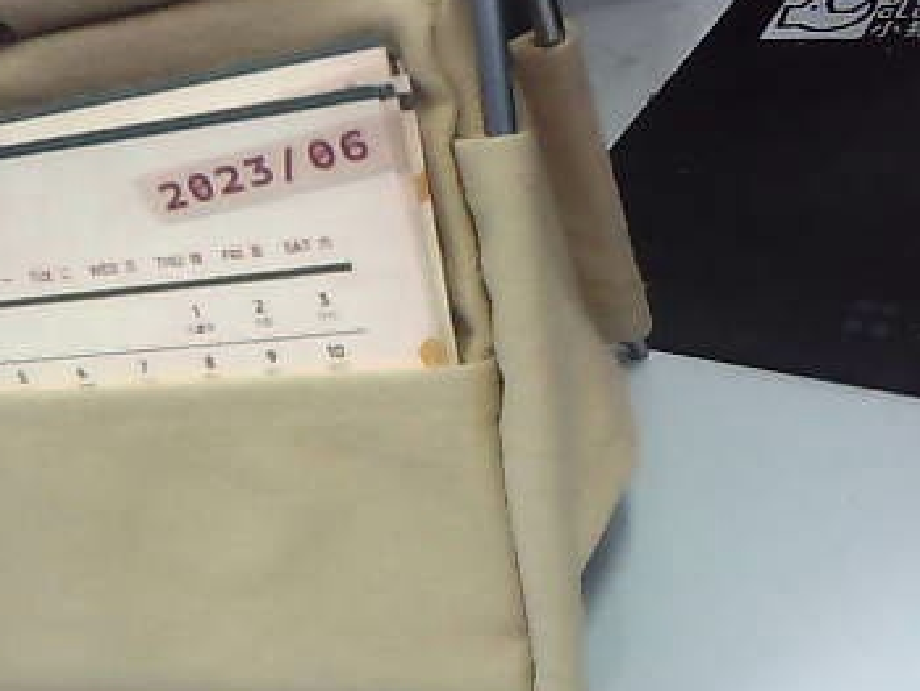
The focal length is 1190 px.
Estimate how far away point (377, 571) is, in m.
0.225
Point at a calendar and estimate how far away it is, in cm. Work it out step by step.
Location: (235, 227)
Endpoints: (35, 114), (84, 389)
Span in the image = sqrt((84 - 35)**2 + (389 - 114)**2) = 279 px
True span ~ 5.2 cm
Distance = focal length * true span / span in the image = 1190 * 5.2 / 279 = 22.2 cm
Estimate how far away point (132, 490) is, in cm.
23.6
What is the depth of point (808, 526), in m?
0.251
